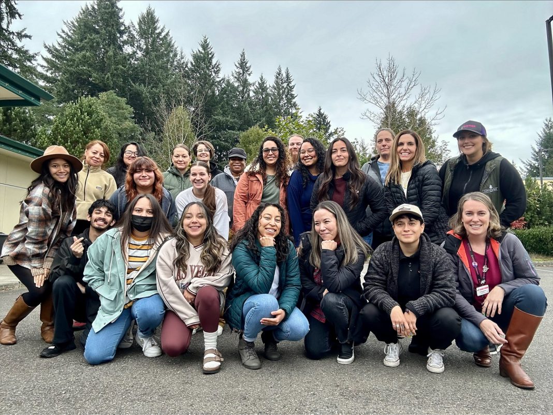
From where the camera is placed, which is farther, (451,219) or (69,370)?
(451,219)

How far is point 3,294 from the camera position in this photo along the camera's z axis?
23.4 ft

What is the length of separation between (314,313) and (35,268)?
9.96ft

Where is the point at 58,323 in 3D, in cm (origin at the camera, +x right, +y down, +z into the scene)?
(-218, 116, 368)

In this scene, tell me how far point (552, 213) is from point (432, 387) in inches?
756

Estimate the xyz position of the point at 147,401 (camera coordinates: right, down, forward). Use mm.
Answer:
(-941, 1412, 2688)

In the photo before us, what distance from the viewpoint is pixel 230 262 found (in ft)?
12.5

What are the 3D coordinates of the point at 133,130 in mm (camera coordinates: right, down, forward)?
(-11372, -6171, 29422)

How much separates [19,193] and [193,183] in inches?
407

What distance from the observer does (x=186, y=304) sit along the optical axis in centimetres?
353

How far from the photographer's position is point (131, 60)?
120 feet

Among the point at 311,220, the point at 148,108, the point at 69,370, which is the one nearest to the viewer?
the point at 69,370

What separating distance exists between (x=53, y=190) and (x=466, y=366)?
4.70 metres

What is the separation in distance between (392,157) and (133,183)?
3209 millimetres

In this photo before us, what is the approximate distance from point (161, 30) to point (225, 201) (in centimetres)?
4250

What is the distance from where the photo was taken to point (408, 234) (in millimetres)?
3469

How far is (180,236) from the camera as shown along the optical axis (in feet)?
12.5

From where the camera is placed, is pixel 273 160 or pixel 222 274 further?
pixel 273 160

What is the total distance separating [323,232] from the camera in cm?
384

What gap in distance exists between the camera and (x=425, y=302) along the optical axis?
128 inches

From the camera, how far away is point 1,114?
15617 millimetres

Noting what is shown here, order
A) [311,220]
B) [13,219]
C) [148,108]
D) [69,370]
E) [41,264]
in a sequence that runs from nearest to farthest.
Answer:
[69,370]
[41,264]
[311,220]
[13,219]
[148,108]

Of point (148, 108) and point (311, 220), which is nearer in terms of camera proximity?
point (311, 220)
